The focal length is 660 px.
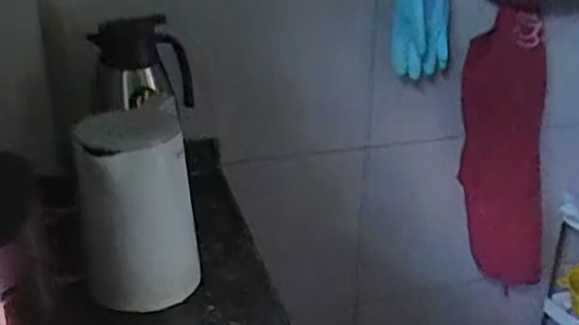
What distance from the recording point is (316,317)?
1.472 meters

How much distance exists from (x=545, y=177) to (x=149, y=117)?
99.8 cm

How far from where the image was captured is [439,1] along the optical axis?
1.211m

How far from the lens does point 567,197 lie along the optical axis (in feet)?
4.611

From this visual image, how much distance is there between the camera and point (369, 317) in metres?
1.542

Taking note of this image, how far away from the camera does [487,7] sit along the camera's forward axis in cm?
126.1

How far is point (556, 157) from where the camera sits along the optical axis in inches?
58.58

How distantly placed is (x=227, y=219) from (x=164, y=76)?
42.3 cm

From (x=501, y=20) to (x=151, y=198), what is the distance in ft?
2.565

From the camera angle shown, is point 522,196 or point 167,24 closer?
point 167,24

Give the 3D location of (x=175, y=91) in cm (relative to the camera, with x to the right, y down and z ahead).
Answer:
(-17.1, -10.6, 100.1)

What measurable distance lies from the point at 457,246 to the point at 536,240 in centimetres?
18.9

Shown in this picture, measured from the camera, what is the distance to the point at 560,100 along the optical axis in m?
1.426

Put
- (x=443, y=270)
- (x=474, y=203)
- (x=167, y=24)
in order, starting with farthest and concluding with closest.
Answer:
(x=443, y=270)
(x=474, y=203)
(x=167, y=24)

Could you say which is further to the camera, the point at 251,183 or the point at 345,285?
the point at 345,285

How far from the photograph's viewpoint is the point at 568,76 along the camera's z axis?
55.38 inches

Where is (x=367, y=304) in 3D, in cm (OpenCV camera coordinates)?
(18.2, 33.2, 153.1)

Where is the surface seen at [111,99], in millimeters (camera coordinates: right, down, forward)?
(-273, -96, 1029)

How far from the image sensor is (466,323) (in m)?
1.663

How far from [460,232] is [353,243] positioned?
311 mm

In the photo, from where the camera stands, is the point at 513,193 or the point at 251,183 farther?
the point at 513,193

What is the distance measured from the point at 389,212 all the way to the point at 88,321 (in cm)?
78.6

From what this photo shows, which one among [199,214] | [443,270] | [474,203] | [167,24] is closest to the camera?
[167,24]
